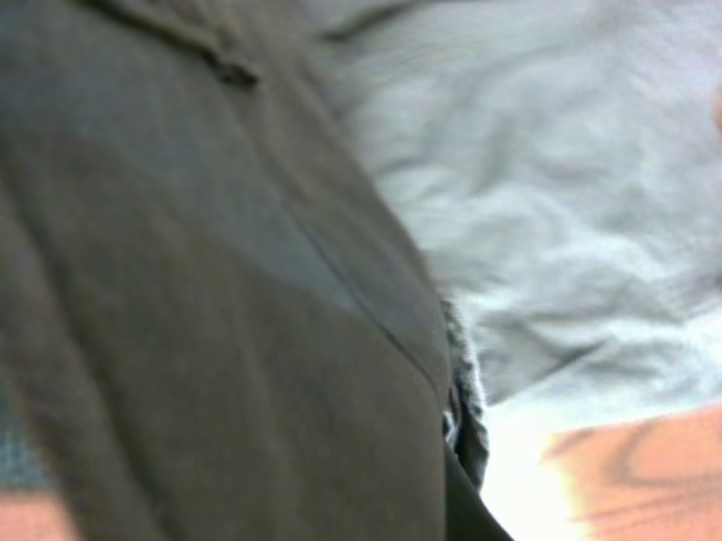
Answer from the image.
**how far between pixel [453, 89] and pixel [537, 262]
[1] 63 millimeters [2] 120 millimeters**
2

**Tell me the distance from the camera to pixel [620, 441].
[1] 200 millimeters [2] 921 millimeters [3] 554 millimeters [4] 333 millimeters**
4

**camera to pixel [373, 42] distance pls
[1] 70 millimeters [2] 140 millimeters [3] 281 millimeters [4] 35 millimeters**
3

**Distance of pixel [382, 163] from the lens?
[1] 135 millimeters [2] 291 millimeters**
2

